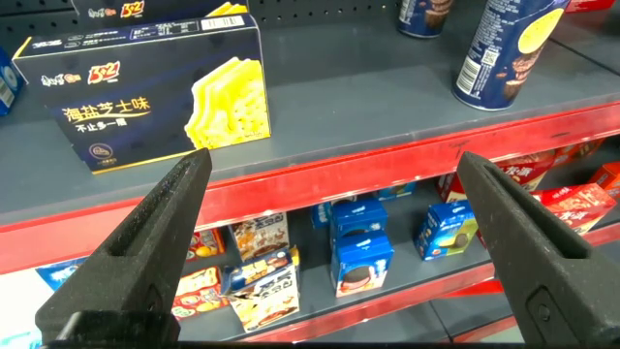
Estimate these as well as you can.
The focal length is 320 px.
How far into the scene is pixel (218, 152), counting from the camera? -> 11.2 inches
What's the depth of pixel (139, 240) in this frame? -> 3.3 inches
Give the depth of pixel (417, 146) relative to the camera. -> 12.1 inches
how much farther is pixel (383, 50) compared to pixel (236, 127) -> 5.7 inches
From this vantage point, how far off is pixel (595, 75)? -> 15.5 inches
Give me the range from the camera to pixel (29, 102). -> 12.9 inches
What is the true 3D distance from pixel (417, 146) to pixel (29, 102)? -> 15.9 inches
